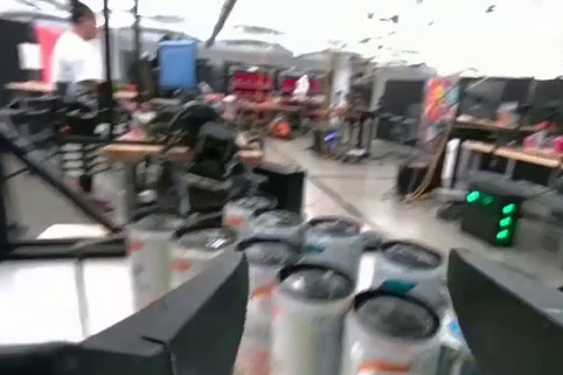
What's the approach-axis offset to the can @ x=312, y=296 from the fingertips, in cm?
10.2cm
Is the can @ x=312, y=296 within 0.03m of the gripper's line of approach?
no
